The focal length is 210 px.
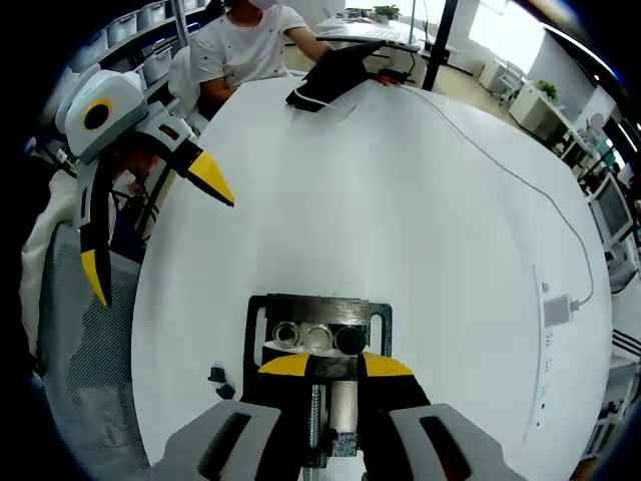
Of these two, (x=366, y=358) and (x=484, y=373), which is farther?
(x=484, y=373)

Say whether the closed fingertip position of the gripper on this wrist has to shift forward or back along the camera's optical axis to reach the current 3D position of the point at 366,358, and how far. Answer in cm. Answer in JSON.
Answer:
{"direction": "back", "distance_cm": 2.9}

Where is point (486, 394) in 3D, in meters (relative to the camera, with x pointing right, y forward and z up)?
(0.185, 0.159, -0.168)

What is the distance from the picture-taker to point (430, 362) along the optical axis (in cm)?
17.9

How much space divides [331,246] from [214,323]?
5.85 inches

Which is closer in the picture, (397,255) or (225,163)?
(397,255)

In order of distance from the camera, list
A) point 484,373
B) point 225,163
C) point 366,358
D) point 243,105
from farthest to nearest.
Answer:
point 243,105
point 225,163
point 484,373
point 366,358

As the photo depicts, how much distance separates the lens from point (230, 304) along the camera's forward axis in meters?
0.197

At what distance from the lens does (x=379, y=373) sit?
0.081 m

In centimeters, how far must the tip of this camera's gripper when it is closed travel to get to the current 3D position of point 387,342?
7.7

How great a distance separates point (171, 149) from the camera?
0.117 m

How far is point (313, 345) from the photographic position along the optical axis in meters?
0.141

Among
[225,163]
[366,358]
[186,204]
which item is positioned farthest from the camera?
[225,163]

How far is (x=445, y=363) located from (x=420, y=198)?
0.647 ft

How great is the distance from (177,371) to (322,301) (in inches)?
7.54

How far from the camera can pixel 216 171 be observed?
5.38 inches

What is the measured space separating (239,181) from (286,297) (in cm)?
18.2

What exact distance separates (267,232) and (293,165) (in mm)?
103

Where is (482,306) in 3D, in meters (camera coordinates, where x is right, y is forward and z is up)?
(0.178, 0.199, -0.062)

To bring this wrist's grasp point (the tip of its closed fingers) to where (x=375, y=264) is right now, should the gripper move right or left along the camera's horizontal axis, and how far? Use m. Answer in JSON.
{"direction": "right", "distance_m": 0.041}

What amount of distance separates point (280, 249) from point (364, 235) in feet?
0.295

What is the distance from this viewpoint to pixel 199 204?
0.789 feet

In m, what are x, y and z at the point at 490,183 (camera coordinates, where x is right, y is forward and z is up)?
(0.267, 0.269, 0.117)

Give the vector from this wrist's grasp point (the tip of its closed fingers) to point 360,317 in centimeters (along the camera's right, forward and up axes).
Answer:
(1.8, 2.8, 1.4)

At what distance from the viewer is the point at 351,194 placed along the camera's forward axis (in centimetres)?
24.6

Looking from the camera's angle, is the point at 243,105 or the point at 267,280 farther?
the point at 243,105

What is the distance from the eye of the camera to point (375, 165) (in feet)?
0.869
